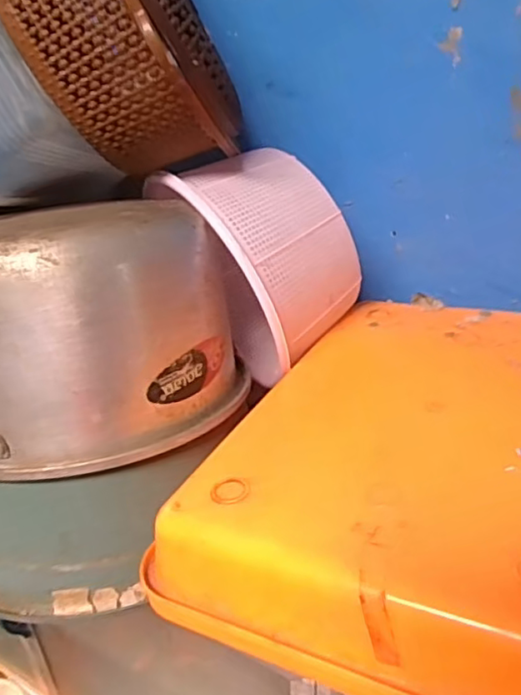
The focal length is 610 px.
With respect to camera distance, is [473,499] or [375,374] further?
[375,374]

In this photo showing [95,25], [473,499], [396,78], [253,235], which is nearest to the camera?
[473,499]

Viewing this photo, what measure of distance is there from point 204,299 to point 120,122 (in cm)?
13.2

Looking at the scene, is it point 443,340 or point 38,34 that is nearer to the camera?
point 38,34

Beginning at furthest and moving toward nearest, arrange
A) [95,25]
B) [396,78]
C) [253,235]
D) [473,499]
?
[396,78], [253,235], [95,25], [473,499]

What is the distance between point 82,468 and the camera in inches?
15.14

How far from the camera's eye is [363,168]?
54.4 cm

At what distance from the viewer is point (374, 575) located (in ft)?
0.94

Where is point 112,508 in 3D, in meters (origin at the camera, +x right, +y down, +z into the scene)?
(-0.096, 0.104, 0.400)

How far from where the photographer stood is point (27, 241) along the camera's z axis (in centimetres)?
35.8

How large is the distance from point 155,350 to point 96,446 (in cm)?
7.1

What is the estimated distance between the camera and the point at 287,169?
1.598 ft

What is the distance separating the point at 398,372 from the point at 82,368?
0.23 metres

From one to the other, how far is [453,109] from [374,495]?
0.32 metres

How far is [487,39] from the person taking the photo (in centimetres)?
44.4

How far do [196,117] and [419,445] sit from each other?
260mm

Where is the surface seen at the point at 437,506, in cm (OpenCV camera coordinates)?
(9.3, 8.4, 32.4)

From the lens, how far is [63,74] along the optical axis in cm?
38.3

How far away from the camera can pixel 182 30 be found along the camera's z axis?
0.38 m

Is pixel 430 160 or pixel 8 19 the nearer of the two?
pixel 8 19

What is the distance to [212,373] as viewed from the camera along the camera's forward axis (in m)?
0.44

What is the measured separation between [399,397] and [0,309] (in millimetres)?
266

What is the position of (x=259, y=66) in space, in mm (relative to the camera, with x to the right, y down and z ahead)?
(-1, -252, 544)
